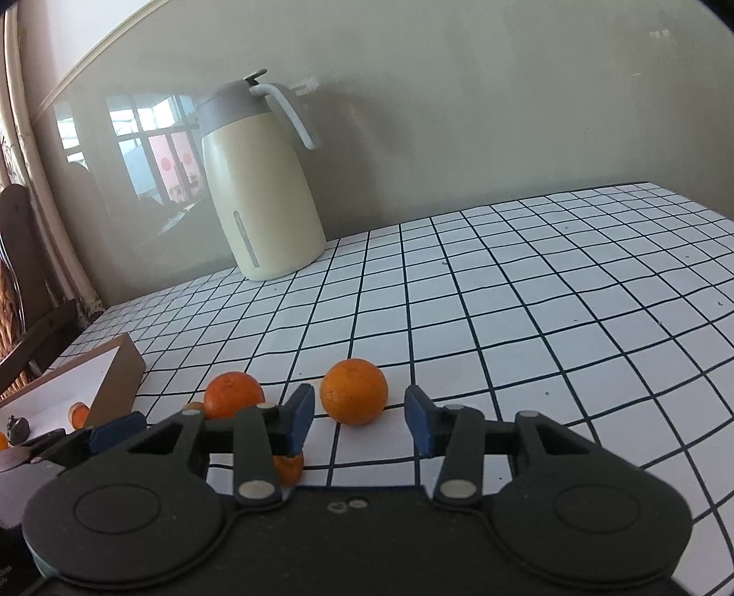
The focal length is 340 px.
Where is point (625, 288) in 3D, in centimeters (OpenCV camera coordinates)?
(22.1, -1.9, 22.1)

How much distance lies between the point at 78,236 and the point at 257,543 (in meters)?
0.88

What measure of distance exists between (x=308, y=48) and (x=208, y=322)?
1.403 ft

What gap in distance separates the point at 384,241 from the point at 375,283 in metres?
0.12

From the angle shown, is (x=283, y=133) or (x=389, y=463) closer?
(x=389, y=463)

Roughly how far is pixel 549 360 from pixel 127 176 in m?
0.73

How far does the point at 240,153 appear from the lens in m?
0.38

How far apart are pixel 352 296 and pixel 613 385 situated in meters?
0.25

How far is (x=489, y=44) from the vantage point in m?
0.37

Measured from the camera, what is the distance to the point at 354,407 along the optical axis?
0.18 metres

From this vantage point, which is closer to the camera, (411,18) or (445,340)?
(445,340)

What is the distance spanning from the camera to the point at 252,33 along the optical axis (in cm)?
39.2

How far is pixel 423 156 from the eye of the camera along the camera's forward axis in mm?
478

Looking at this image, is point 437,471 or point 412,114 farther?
point 412,114

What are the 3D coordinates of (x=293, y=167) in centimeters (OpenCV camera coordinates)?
(-8.5, -18.8, 41.3)

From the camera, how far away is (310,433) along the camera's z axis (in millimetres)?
202

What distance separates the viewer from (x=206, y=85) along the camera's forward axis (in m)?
0.44

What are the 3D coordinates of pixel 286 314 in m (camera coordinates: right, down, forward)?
(-0.075, 0.003, 0.351)

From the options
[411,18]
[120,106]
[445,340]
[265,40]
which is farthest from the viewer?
[120,106]

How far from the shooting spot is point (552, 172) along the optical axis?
45.8 cm

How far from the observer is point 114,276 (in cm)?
64.0

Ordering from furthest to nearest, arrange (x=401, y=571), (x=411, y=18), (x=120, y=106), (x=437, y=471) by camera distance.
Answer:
(x=120, y=106) → (x=411, y=18) → (x=437, y=471) → (x=401, y=571)

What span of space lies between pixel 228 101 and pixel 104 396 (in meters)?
0.36
